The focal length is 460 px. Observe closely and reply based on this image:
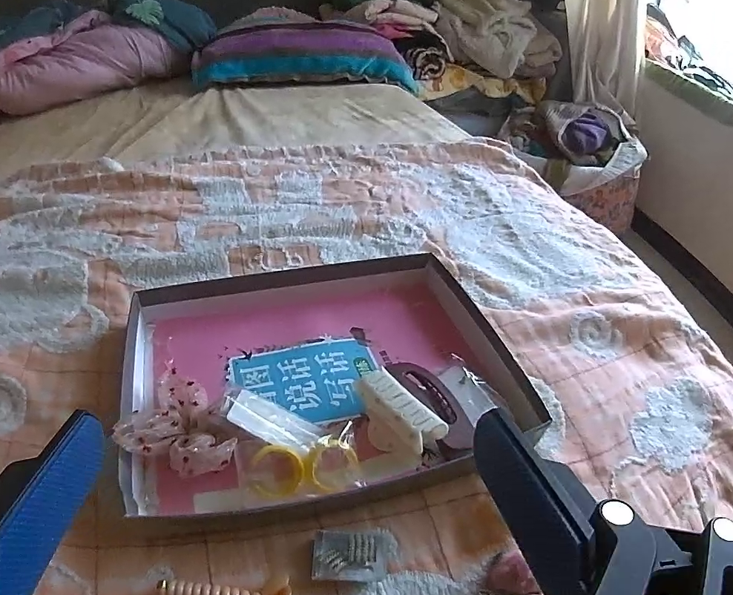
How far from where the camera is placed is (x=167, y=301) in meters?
0.394

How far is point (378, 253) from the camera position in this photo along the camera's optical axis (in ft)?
1.749

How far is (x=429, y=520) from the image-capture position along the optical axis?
29.0cm

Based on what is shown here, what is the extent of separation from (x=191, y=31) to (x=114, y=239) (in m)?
0.925

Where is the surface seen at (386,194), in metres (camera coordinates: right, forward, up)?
(0.031, 0.652, 0.148)

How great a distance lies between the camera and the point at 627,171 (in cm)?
135.6

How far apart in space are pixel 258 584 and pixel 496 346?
0.876 ft

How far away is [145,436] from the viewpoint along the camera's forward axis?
26.7cm

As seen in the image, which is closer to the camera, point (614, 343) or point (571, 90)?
point (614, 343)

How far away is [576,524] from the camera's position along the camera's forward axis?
0.231 ft

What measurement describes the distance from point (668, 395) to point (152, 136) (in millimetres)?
918

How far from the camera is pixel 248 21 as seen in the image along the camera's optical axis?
1.167 meters

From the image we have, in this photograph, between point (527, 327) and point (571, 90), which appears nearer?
point (527, 327)

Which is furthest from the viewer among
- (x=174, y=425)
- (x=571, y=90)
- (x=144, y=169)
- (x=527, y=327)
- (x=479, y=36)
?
(x=571, y=90)

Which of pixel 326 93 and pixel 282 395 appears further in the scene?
pixel 326 93

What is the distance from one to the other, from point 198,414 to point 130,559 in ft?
0.383

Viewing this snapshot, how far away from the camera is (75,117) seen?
89.6 cm

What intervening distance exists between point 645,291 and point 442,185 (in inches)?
13.80

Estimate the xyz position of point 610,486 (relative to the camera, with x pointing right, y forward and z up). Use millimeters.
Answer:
(209, 318, -153)

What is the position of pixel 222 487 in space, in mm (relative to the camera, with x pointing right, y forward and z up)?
(-94, 283, -131)

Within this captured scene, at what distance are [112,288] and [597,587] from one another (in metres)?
0.480

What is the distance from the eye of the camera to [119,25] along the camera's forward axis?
0.975m

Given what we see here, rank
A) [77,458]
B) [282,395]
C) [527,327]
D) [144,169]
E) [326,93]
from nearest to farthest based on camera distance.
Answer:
[77,458] < [282,395] < [527,327] < [144,169] < [326,93]
